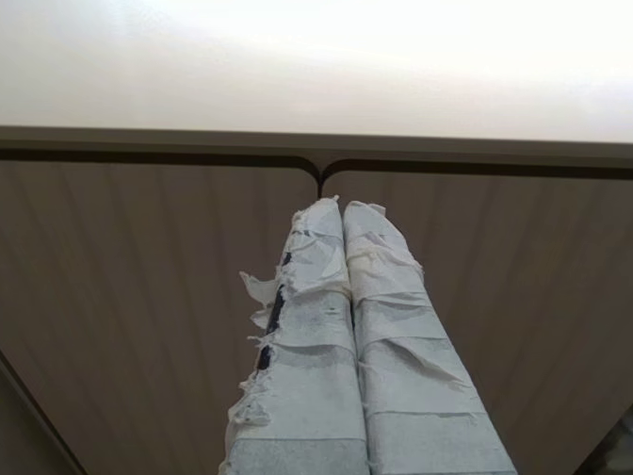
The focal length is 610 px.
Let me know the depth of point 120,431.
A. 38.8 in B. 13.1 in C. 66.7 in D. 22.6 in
A.
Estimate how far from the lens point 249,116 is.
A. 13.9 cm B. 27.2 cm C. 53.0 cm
C.
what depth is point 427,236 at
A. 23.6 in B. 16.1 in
A.
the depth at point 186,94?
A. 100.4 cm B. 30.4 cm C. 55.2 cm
C.
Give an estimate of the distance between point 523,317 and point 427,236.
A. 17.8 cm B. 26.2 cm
A.
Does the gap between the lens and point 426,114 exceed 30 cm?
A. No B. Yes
B.
